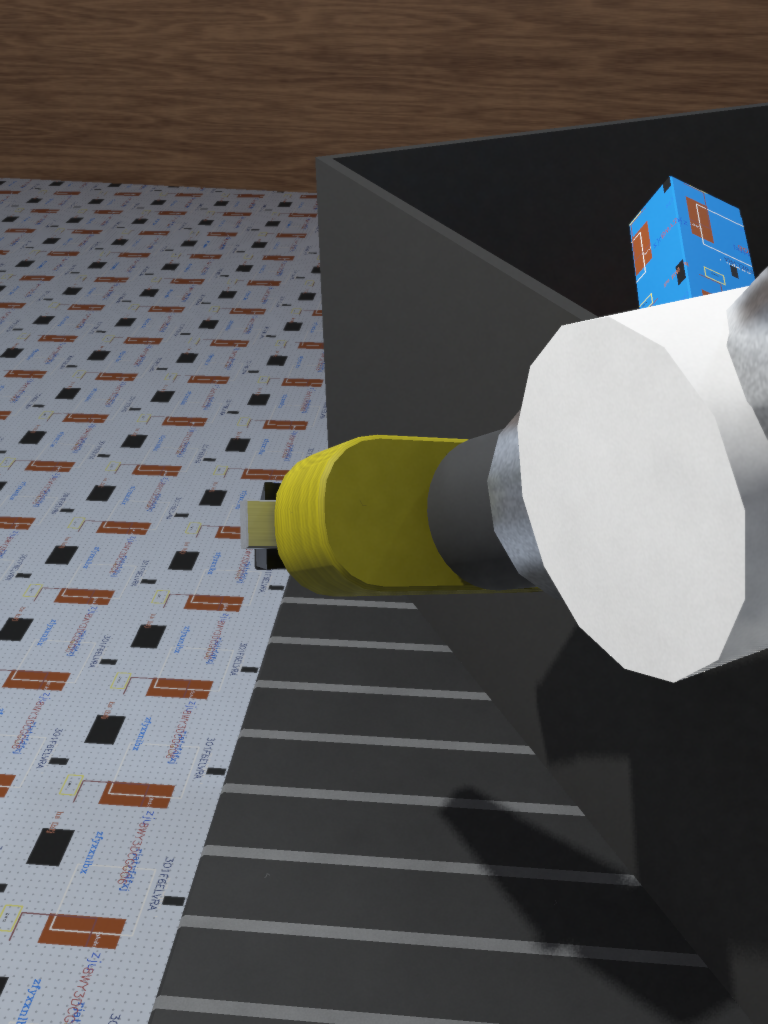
closer one? the spot at pixel [129, 480] / the spot at pixel [655, 377] The spot at pixel [655, 377]
camera to the spot at pixel [80, 878] distance pls
Measure in centimeters. ~129.3 cm
So is the spot at pixel [626, 860] further from the camera than 20 cm, would you say? (yes/no) Yes
So how far away from us is the spot at pixel [279, 468] in this picture in centimeters? ~211.5 cm
Find the real distance, not the image one, between the spot at pixel [655, 377] and the spot at pixel [279, 468]. Measure in centimeters. ~191.4 cm
depth of the spot at pixel [359, 376]
Measure in centimeters. ~65.0 cm
I want to know how far the spot at pixel [626, 860] is from the spot at pixel [359, 376]. Measure in centimeters. ~30.1 cm
Guess how far the spot at pixel [286, 497] is from the lens. Measure in centimeters. ~35.4 cm
